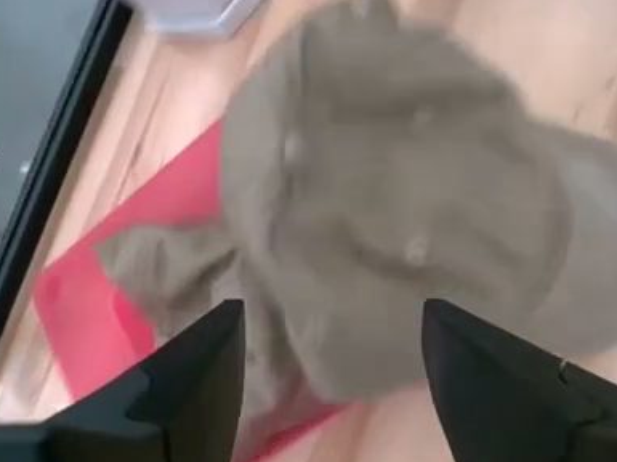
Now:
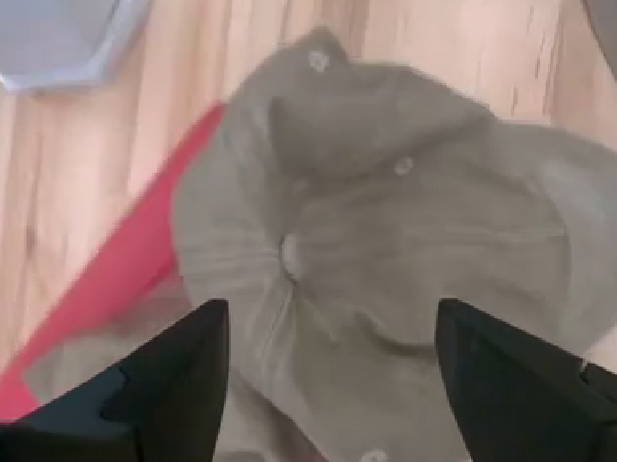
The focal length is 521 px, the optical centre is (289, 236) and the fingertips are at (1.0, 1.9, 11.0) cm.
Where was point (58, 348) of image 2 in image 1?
[126, 231]
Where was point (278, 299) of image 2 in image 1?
[280, 190]
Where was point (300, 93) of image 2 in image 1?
[337, 30]
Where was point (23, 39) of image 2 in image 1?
out of view
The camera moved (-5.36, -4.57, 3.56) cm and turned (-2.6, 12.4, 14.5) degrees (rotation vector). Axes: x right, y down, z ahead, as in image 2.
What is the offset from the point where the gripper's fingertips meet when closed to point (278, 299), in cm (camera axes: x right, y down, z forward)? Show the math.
In image 1: (280, 190)
Lens distortion: small
With the camera's turn undone = (280, 190) rotated by (2.6, -12.4, -14.5) degrees = (151, 183)
Disparity in x = 151 - 278 = -127 px
Pixels from centre = 151 - 289 = -138 px
Depth = (focal length · move right - pixels from centre · move ahead) / disparity = (521 · (-5.36) - (-138) · 3.56) / (-127) = (-2792.56 - (-491.28)) / (-127) = -2301.28 / (-127) = 18.1 cm
Right of the camera = (x - centre x) · depth / focal length = (278 - 289) · 18.1 / 521 = -0.4 cm
Down from the camera = (y - centre y) · depth / focal length = (299 - 236) · 18.1 / 521 = 2.2 cm
From the fingertips = (right, down, depth) - fingertips = (-0.4, 2.2, 18.1) - (1.0, 1.9, 11.0) = (-1.4, 0.3, 7.1) cm
Would the fingertips close on that exact spot? no
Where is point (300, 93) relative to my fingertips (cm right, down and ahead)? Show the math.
In image 1: (337, 30)
Lens distortion: small
With the camera's turn undone = (337, 30) rotated by (2.6, -12.4, -14.5) degrees = (166, 8)
Disparity in x = 166 - 300 = -134 px
Pixels from centre = 166 - 289 = -123 px
Depth = (focal length · move right - pixels from centre · move ahead) / disparity = (521 · (-5.36) - (-123) · 3.56) / (-134) = (-2792.56 - (-437.88)) / (-134) = -2354.68 / (-134) = 17.6 cm
Right of the camera = (x - centre x) · depth / focal length = (300 - 289) · 17.6 / 521 = 0.4 cm
Down from the camera = (y - centre y) · depth / focal length = (93 - 236) · 17.6 / 521 = -4.8 cm
From the fingertips = (right, down, depth) - fingertips = (0.4, -4.8, 17.6) - (1.0, 1.9, 11.0) = (-0.6, -6.7, 6.6) cm
Would the fingertips close on that exact spot? no
